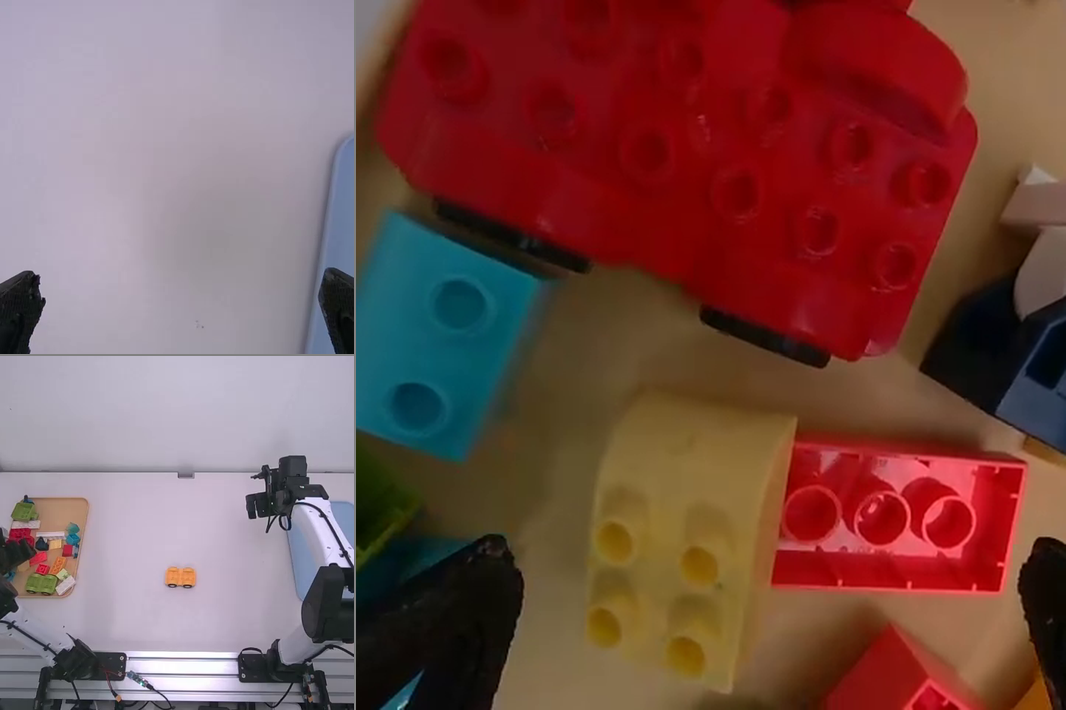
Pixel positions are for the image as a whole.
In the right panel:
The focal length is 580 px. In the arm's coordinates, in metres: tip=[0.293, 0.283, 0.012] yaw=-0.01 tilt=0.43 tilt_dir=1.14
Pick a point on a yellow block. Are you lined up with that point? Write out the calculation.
Yellow block: pixel (677, 540)
Where the gripper would land: (761, 555)
Gap right in the picture ≈ -0.014 m
Gap up in the picture ≈ 0.003 m
Picture right, in the arm's axes = (cos(yaw), sin(yaw)) = (cos(-0.01), sin(-0.01)) = (1.000, -0.010)
Picture up, in the arm's axes = (-sin(yaw), cos(yaw)) = (0.010, 1.000)
Move = gap right * picture right + gap up * picture up = -0.014 * (1.000, -0.010) + 0.003 * (0.010, 1.000) = (-0.014, 0.003) m
Target = tip + move = (0.293, 0.283) + (-0.014, 0.003) = (0.279, 0.286) m
Length of the move = sqrt((-0.014)^2 + 0.003^2) = 0.014 m
Lined up (within 0.02 m)? 0.014 < 0.02, so yes
